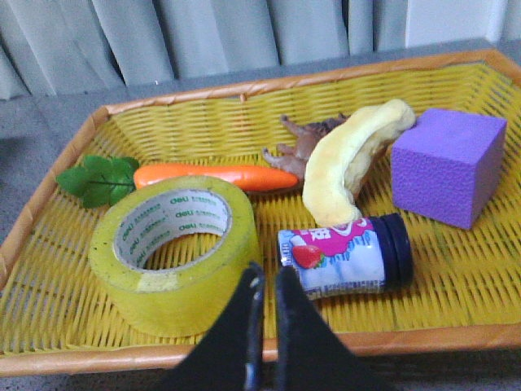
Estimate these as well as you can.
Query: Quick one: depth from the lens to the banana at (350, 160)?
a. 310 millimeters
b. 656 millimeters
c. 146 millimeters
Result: a
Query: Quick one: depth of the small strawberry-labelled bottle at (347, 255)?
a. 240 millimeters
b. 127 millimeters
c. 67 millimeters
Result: a
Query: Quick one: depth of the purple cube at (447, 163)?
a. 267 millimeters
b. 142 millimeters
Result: a
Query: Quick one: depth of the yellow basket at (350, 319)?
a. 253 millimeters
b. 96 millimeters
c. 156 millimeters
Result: a
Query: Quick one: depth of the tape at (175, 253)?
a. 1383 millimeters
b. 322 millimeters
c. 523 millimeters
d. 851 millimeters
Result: b
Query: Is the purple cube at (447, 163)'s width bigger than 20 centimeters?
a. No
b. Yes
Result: a
